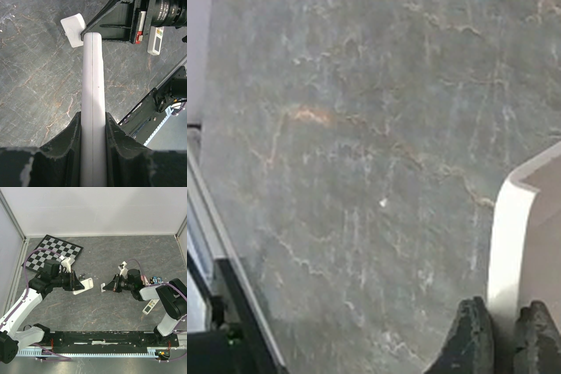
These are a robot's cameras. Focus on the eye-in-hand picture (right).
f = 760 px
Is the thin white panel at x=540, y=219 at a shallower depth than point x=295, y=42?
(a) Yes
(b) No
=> (a)
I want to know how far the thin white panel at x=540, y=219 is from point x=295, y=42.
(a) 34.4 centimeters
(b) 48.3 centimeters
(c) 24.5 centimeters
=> (a)
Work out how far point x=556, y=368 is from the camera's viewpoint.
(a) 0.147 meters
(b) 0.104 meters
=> (b)
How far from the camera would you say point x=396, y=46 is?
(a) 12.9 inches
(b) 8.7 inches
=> (a)
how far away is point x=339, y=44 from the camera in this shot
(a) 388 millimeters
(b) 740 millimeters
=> (a)
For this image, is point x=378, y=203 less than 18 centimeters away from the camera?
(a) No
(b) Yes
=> (a)
